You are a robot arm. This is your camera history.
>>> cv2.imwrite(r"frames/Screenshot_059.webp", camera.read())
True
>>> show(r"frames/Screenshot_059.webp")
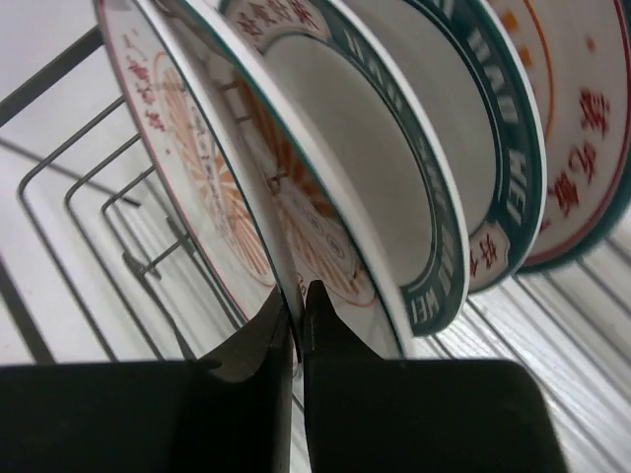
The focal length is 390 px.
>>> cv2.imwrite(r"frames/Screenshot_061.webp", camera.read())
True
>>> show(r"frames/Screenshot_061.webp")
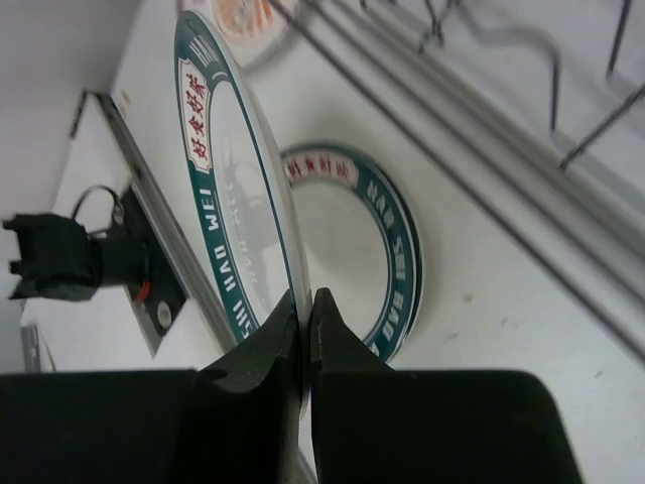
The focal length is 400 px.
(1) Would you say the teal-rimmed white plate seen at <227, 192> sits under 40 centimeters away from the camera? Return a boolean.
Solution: true
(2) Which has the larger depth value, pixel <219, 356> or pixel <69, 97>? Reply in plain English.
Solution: Pixel <69, 97> sits farther back.
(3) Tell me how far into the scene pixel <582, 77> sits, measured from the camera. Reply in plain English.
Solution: It's about 20.2 centimeters away.
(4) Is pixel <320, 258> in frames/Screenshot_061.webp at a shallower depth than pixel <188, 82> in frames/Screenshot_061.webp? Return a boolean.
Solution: false
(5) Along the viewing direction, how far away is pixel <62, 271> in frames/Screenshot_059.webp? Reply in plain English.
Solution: It's roughly 30.8 centimeters from the lens.
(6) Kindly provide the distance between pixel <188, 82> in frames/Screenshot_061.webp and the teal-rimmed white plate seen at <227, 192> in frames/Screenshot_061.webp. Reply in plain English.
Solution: Approximately 6.0 centimeters.
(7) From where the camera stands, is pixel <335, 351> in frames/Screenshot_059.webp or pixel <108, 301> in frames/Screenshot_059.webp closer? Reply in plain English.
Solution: Pixel <335, 351> in frames/Screenshot_059.webp is in front.
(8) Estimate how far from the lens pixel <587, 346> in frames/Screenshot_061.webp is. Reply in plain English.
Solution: About 20.5 centimeters.
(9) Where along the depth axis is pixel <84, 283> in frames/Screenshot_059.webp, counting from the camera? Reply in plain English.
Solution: About 30.4 centimeters from the camera.
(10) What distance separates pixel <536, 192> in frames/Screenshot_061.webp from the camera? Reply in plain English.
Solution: Estimated at 21.8 centimeters.
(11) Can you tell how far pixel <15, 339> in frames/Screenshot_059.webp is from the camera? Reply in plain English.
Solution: The depth is 30.4 centimeters.
